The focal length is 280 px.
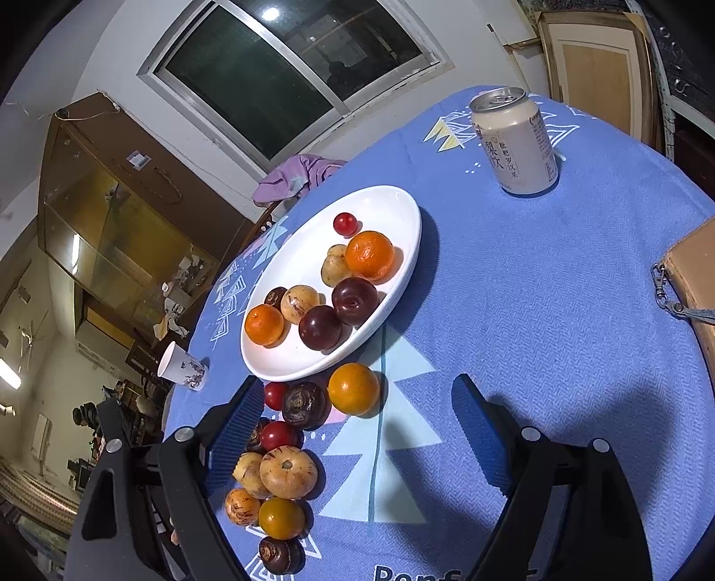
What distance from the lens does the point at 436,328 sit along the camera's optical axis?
202 millimetres

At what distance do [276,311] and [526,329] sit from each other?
25.3 centimetres

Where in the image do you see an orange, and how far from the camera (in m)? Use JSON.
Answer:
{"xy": [354, 389], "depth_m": 0.179}

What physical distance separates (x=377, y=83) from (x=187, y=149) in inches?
41.72

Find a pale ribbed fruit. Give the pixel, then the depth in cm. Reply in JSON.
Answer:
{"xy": [288, 473], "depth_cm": 17.0}

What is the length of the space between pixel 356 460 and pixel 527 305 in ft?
0.53

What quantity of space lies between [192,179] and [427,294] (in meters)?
1.53

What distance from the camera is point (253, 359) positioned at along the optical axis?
0.28 metres

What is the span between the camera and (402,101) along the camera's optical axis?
1.01m

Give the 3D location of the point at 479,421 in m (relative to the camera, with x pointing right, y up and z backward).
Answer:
(0.043, -0.042, -0.085)

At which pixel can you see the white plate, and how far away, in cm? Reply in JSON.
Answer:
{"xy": [393, 210], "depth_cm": 29.4}

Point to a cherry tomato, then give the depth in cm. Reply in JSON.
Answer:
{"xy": [345, 224], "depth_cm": 32.9}

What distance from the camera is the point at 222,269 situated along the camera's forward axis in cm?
118.4

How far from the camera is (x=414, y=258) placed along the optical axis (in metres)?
0.21

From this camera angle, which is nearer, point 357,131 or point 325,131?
point 357,131

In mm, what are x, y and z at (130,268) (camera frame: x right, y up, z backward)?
(-1468, 231, -1302)

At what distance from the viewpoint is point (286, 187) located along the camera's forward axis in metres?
1.08

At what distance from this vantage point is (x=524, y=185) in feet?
0.64

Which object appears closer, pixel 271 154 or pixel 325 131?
pixel 325 131

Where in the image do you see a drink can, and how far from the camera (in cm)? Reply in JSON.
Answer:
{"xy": [513, 141], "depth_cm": 16.3}

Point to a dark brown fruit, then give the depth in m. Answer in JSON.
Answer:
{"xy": [306, 405], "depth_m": 0.214}

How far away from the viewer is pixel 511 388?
141 mm

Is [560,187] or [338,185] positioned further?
[338,185]
